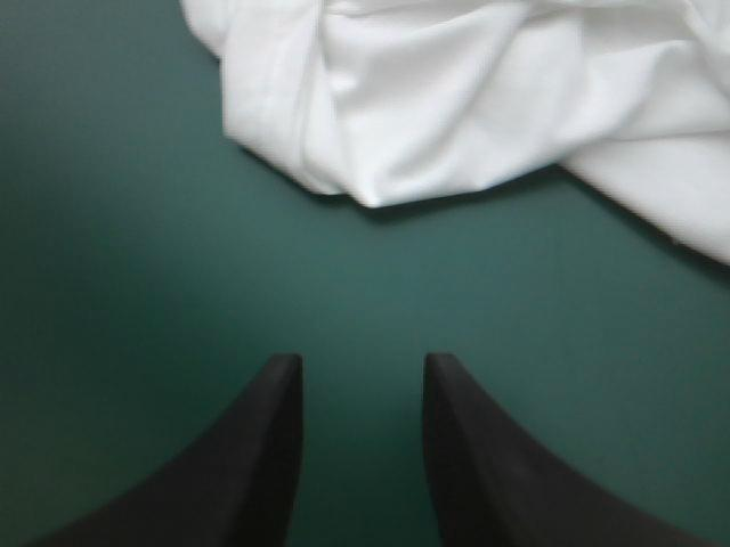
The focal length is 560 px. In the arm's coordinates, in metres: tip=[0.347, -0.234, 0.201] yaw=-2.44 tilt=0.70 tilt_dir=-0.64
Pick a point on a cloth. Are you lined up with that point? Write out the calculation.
Cloth: at (642, 68)
Going straight down, the gripper lands at: (424, 409)
Offset right in the image ≈ 0.108 m
Offset up in the image ≈ 0.145 m
Image right, in the arm's axes = (cos(yaw), sin(yaw)) = (cos(-2.44), sin(-2.44)) = (-0.764, -0.645)
Image up, in the arm's axes = (-sin(yaw), cos(yaw)) = (0.645, -0.764)
Move = offset right × image right + offset up × image up = 0.108 × (-0.764, -0.645) + 0.145 × (0.645, -0.764) = (0.011, -0.180) m
New position = tip + move = (0.347, -0.234) + (0.011, -0.180) = (0.358, -0.414) m
Length of the move = √(0.011² + (-0.180)²) = 0.180 m
Lined up (within 0.02 m)? 0.180 ≥ 0.02, so no
